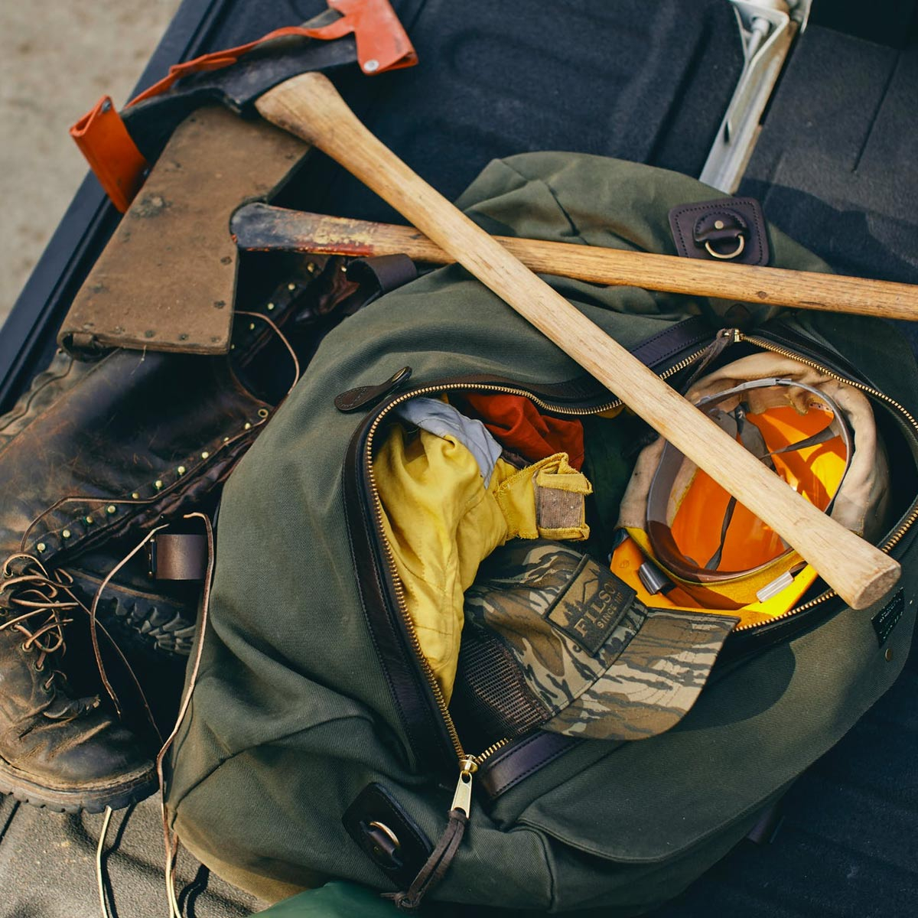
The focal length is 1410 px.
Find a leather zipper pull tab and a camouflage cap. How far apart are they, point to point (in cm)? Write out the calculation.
Leather zipper pull tab: pixel (444, 845), depth ≈ 112.3 cm
Camouflage cap: pixel (583, 647), depth ≈ 117.8 cm
Difference across the image ≈ 19.0 cm
Depth difference = 117.8 − 112.3 = 5.5 cm
Distance = √(difference across the image² + depth difference²) = √(19.0² + 5.5²) = 19.8 cm
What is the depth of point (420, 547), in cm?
116.2
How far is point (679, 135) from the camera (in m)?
1.559
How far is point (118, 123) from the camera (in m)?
1.451
